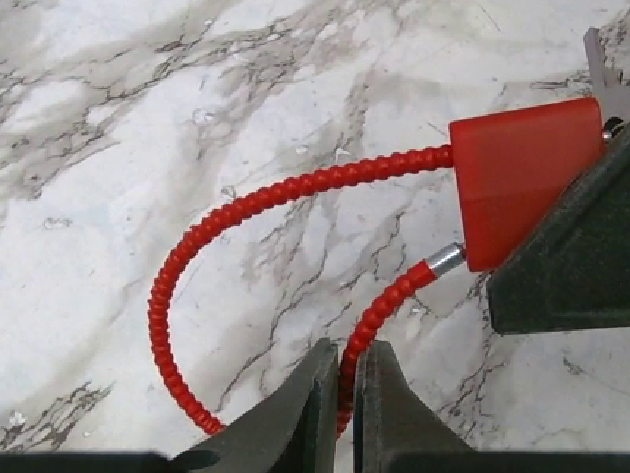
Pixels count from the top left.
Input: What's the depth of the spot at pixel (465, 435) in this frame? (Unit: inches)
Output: Roughly 9.1 inches
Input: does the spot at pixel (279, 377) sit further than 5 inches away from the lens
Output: Yes
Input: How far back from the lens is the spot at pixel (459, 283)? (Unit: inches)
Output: Roughly 10.2 inches
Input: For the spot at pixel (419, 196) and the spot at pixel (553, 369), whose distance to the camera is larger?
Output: The spot at pixel (419, 196)
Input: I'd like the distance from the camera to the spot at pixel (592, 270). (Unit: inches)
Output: Roughly 4.2 inches
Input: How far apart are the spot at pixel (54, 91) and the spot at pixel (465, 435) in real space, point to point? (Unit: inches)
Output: Roughly 10.2 inches
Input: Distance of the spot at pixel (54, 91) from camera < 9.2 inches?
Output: No
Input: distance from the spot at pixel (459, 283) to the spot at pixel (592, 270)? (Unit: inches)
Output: Roughly 6.0 inches
